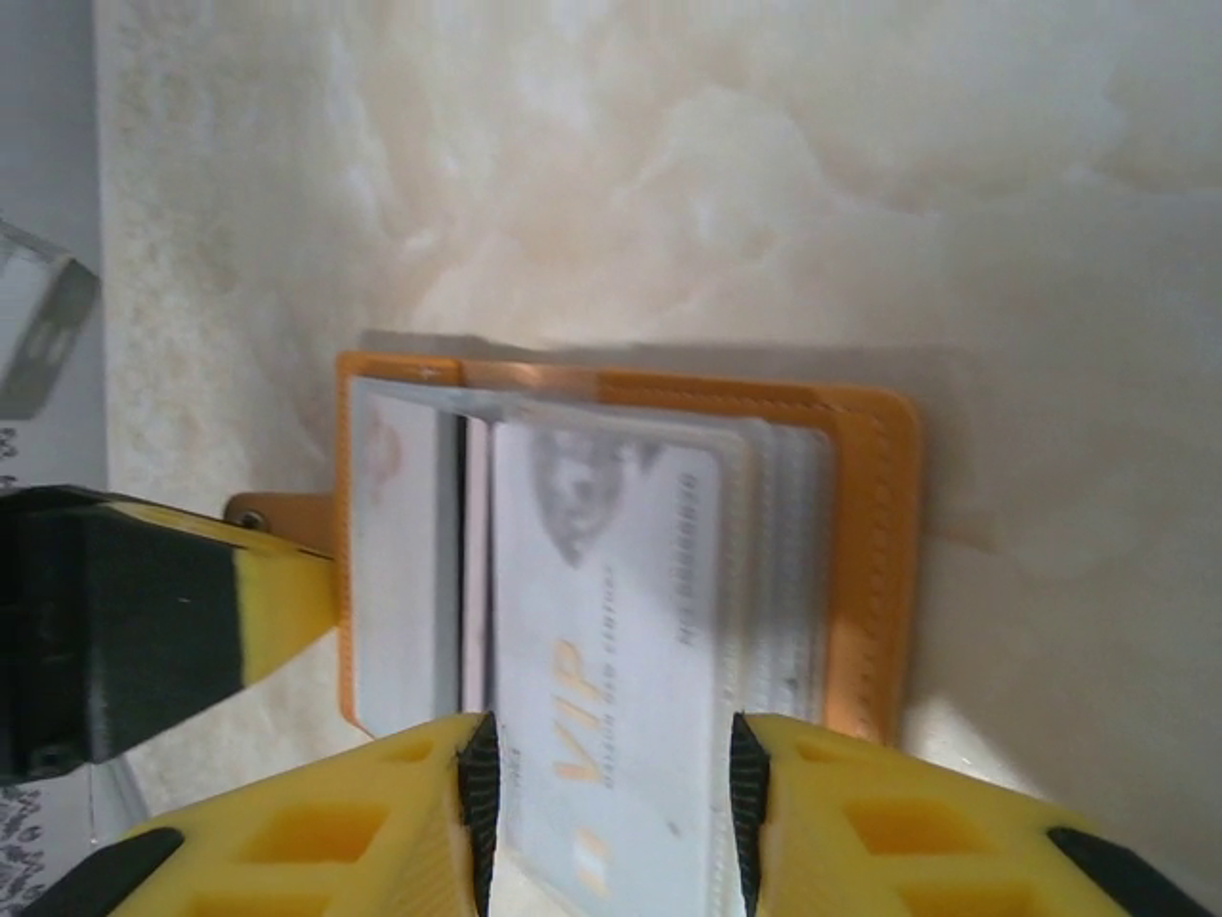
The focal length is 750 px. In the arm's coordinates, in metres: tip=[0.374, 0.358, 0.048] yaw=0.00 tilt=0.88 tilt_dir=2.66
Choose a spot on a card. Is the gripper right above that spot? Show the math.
Card: at (611, 652)
Spot straight below the gripper: (713, 708)
Offset right in the picture ~ -0.020 m
Offset up in the picture ~ 0.003 m
Picture right, in the arm's axes = (cos(yaw), sin(yaw)) = (cos(0.00), sin(0.00)) = (1.000, 0.000)
Picture up, in the arm's axes = (-sin(yaw), cos(yaw)) = (0.000, 1.000)
Move = offset right * picture right + offset up * picture up = -0.020 * (1.000, 0.000) + 0.003 * (0.000, 1.000) = (-0.020, 0.003) m
Goal = tip + move = (0.374, 0.358) + (-0.020, 0.003) = (0.354, 0.361) m
Distance to move = sqrt((-0.020)**2 + 0.003**2) = 0.02022 m
Lined up (within 0.02 m)? 0.02022 >= 0.02, so no
